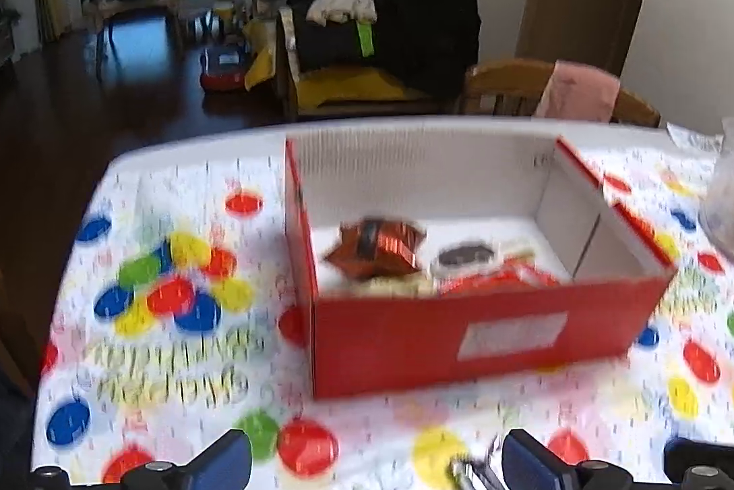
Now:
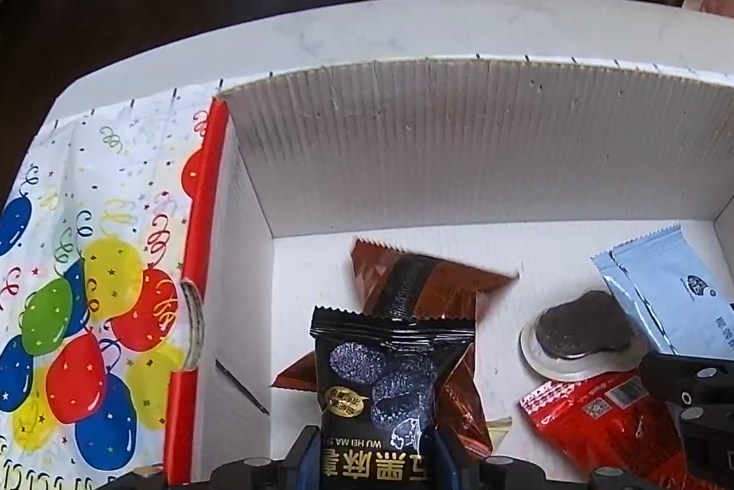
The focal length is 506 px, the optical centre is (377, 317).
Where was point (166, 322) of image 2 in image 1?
[231, 271]
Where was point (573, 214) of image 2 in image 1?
[451, 216]
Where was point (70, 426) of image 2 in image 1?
[168, 318]
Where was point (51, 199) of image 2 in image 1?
[127, 217]
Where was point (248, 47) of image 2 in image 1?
[250, 147]
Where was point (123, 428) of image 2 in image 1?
[209, 314]
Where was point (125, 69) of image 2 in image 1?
[164, 153]
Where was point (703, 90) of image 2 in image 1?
[507, 136]
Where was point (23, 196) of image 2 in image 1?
[100, 217]
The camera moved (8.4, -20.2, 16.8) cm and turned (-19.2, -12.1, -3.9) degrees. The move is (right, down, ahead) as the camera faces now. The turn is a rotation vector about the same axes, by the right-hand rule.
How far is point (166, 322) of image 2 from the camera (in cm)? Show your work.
In image 1: (231, 271)
Lens distortion: too large to triangulate
Depth by eye ≈ 25.9 cm
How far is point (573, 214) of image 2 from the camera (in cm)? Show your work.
In image 1: (451, 216)
Lens distortion: too large to triangulate
Depth by eye ≈ 26.5 cm
